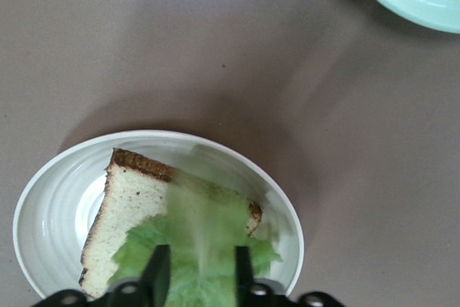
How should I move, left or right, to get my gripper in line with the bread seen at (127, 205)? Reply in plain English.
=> Relative to the end effector, the bread seen at (127, 205) falls on the left.
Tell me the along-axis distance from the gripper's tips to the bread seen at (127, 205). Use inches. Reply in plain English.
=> In the gripper's forward direction, the gap from the tips to the bread seen at (127, 205) measures 2.0 in.
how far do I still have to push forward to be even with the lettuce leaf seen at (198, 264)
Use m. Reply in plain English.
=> Along where the gripper points, the separation between its tips and the lettuce leaf seen at (198, 264) is 0.017 m.
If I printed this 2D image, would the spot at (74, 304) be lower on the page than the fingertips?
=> Yes.
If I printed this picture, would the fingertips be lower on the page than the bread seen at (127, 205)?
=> Yes.
